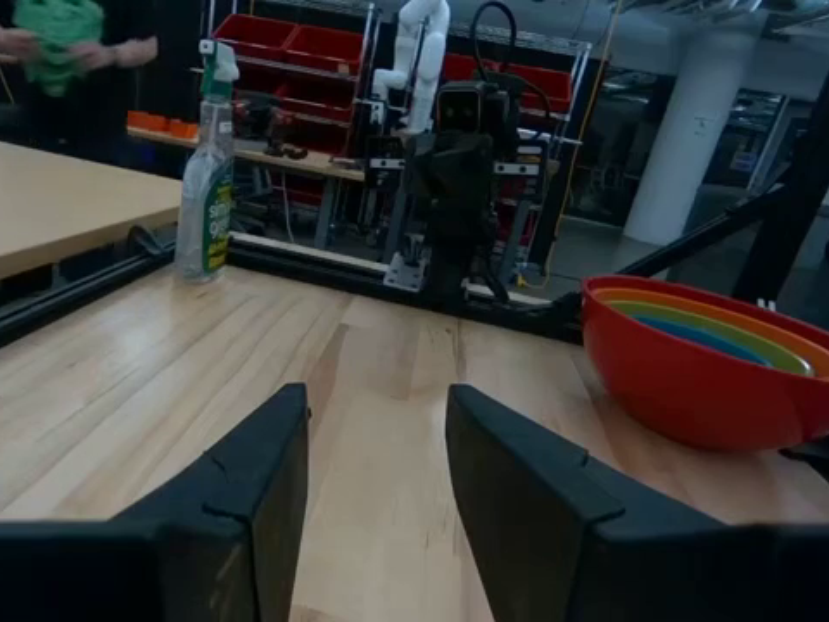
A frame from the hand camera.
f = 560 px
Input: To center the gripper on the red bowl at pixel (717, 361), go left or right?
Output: Confirmed: right.
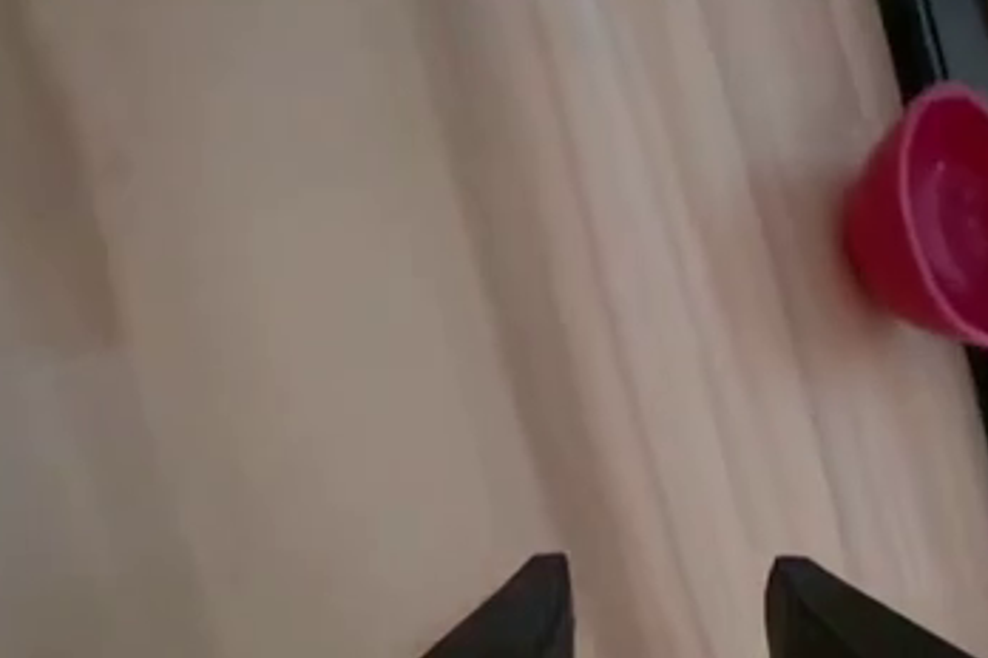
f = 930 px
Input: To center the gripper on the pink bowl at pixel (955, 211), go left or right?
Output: Confirmed: right.
